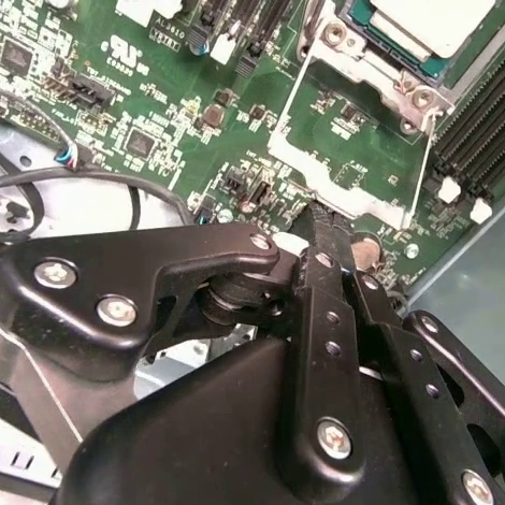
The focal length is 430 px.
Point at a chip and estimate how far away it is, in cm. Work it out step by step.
Pixel: (16, 58)
Opposite edges: (3, 52), (30, 65)
Size in pixels = sqrt((30 - 3)^2 + (65 - 52)^2) = 30 px
Physical size ≈ 1.2 cm
Distance = focal length * physical size / size in pixels = 430 * 1.2 / 30 = 17.2 cm
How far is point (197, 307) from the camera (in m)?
0.110
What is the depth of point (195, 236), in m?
0.102
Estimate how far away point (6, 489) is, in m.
0.209
